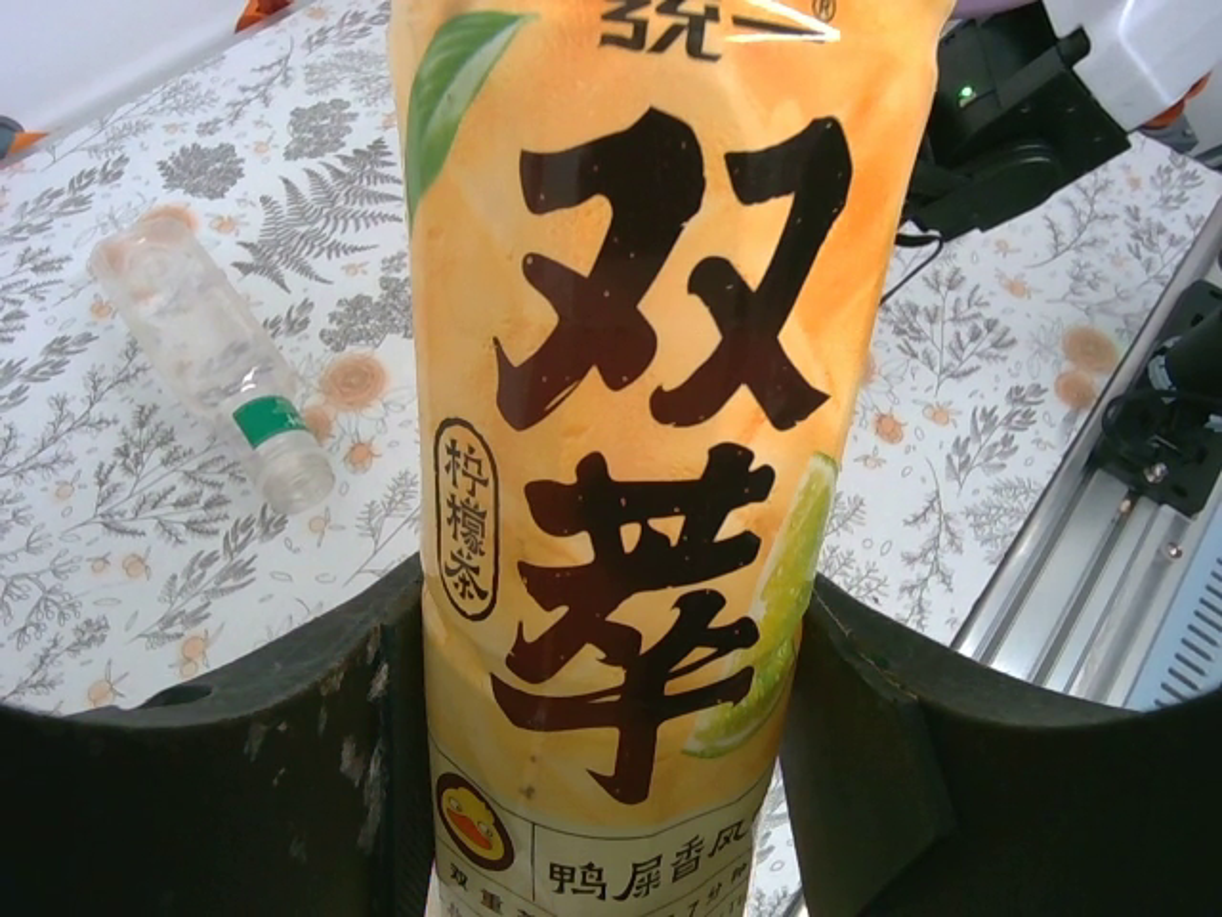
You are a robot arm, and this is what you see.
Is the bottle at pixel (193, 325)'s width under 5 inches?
Yes.
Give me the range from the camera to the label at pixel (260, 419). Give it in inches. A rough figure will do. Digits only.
16
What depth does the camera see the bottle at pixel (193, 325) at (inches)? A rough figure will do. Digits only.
19
